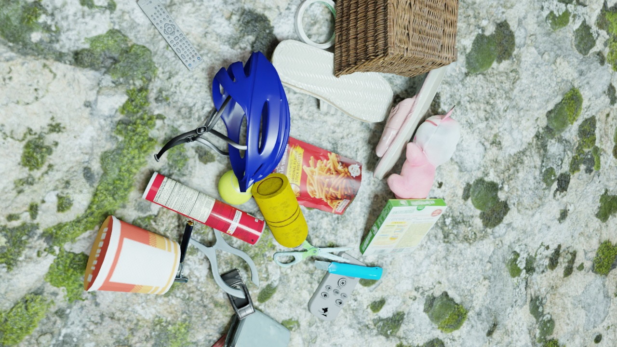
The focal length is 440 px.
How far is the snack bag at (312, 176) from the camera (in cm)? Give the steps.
Opposite edges: (278, 165), (356, 194)
Actual span ≈ 16.7 cm
Span in the image = √((356 − 278)² + (194 − 165)²) = 83 px
Depth = focal length × actual span ÷ span in the image = 440 × 16.7 ÷ 83 = 88.5 cm
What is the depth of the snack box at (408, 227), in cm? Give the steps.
Opposite edges: (360, 251), (445, 203)
Actual span ≈ 20.8 cm
Span in the image = √((445 − 360)² + (251 − 203)²) = 98 px
Depth = focal length × actual span ÷ span in the image = 440 × 20.8 ÷ 98 = 93.4 cm
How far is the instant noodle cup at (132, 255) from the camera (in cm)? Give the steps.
Opposite edges: (89, 255), (180, 255)
Actual span ≈ 15.4 cm
Span in the image = 180 − 89 = 91 px
Depth = focal length × actual span ÷ span in the image = 440 × 15.4 ÷ 91 = 74.5 cm
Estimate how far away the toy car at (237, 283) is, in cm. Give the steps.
Opposite edges: (227, 271), (246, 316)
Actual span ≈ 9.4 cm
Span in the image = √((246 − 227)² + (316 − 271)²) = 49 px
Depth = focal length × actual span ÷ span in the image = 440 × 9.4 ÷ 49 = 84.4 cm
